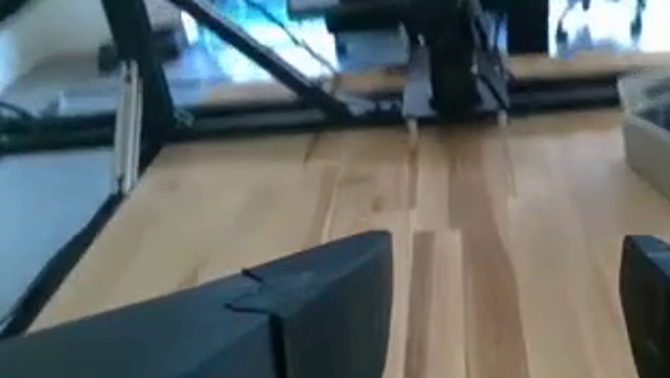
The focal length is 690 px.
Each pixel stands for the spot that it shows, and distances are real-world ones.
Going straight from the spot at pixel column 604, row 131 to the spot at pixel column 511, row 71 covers 18.6cm.
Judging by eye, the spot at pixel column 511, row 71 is 88.0cm from the camera.
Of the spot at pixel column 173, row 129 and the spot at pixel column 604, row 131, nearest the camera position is the spot at pixel column 604, row 131.
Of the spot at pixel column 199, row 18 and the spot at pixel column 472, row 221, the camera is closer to the spot at pixel column 472, row 221.
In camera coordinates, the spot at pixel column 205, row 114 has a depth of 91.6cm.
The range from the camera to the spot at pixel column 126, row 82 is 82.5cm.
